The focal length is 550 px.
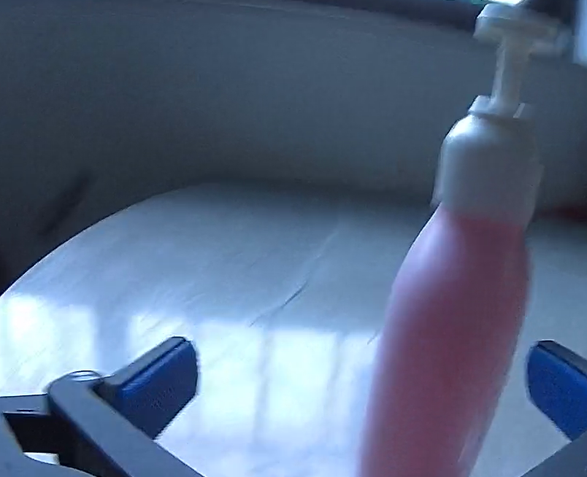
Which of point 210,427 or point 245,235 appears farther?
point 245,235

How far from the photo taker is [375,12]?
0.905 m

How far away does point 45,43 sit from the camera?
2.551 feet

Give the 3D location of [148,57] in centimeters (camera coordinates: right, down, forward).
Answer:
(-22.9, -27.0, 80.4)

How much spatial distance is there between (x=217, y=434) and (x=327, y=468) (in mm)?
70

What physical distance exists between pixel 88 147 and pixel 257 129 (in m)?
0.272

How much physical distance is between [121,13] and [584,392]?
840 millimetres

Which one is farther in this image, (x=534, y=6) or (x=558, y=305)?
(x=534, y=6)

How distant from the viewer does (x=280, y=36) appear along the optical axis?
2.641ft

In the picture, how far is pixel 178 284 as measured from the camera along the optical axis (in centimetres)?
52.7

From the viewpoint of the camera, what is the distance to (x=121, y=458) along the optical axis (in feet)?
0.253

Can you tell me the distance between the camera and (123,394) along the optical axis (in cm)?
10.6

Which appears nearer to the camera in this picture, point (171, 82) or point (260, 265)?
point (260, 265)

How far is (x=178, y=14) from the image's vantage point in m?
0.787

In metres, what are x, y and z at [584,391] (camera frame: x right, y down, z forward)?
(0.058, 0.032, 0.099)

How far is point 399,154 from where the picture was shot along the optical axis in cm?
85.5

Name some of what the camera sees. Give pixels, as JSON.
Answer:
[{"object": "pink pump bottle", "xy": [447, 330]}]

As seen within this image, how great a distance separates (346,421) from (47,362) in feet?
0.710
